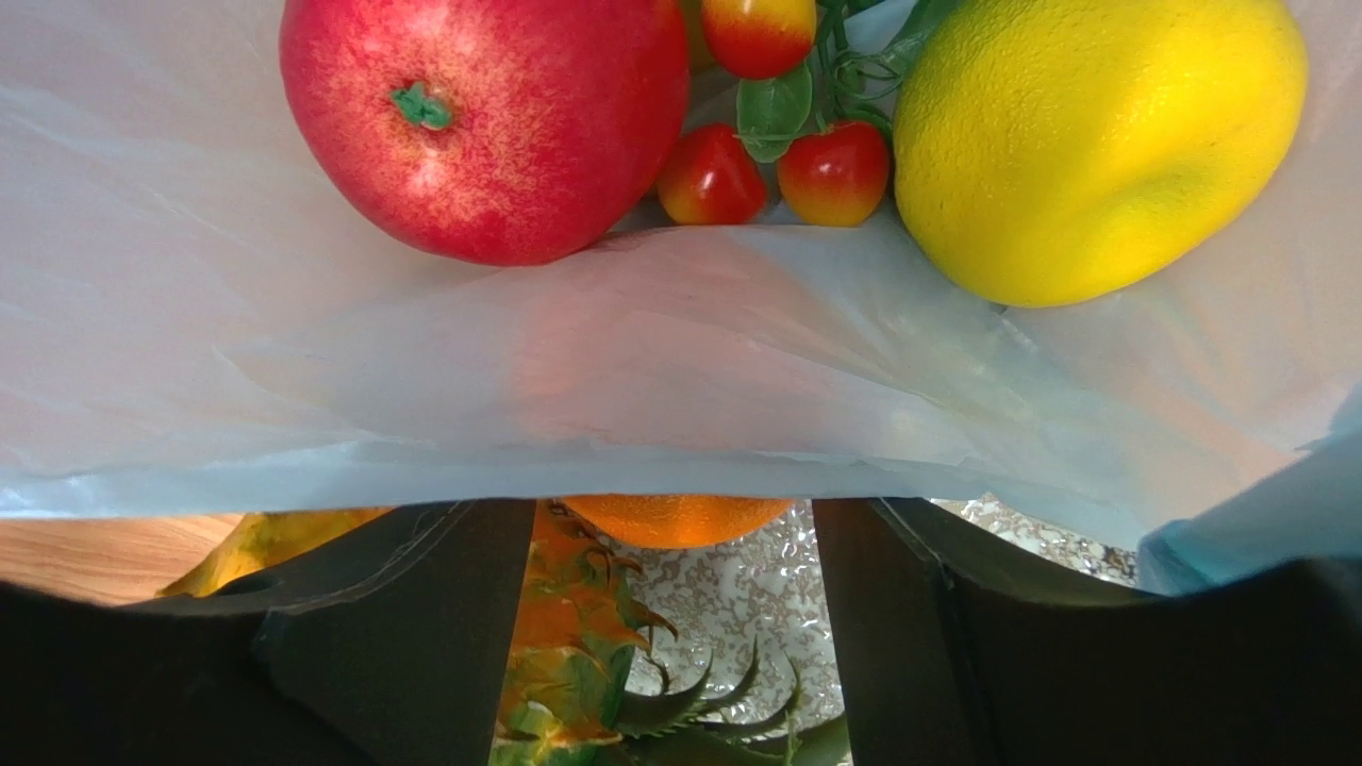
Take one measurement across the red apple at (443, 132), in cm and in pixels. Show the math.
Actual span ≈ 6.8 cm
Edge pixels: (301, 132), (679, 132)
Span in pixels = 679 - 301 = 378 px
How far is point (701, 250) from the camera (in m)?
0.144
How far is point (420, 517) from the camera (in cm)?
10.1
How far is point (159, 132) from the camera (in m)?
0.216
